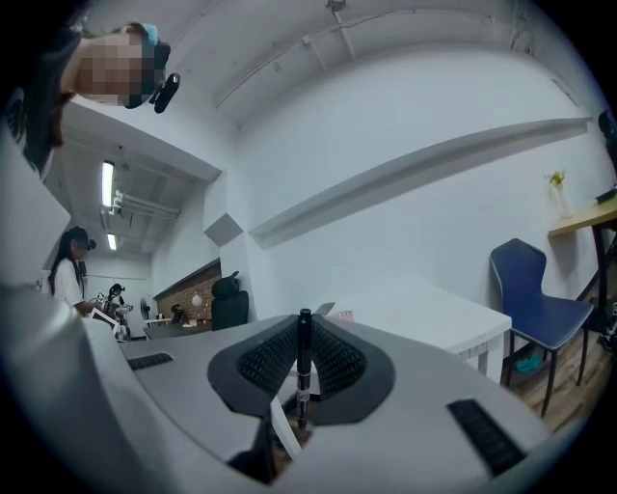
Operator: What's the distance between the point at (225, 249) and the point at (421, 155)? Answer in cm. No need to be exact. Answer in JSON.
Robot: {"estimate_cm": 168}
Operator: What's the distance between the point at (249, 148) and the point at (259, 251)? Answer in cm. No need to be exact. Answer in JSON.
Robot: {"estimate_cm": 117}
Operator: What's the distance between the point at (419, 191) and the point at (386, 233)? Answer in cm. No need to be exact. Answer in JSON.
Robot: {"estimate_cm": 35}
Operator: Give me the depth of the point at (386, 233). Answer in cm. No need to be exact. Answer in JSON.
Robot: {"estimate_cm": 83}
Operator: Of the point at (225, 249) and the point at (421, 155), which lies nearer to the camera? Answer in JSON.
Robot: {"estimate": "point at (421, 155)"}
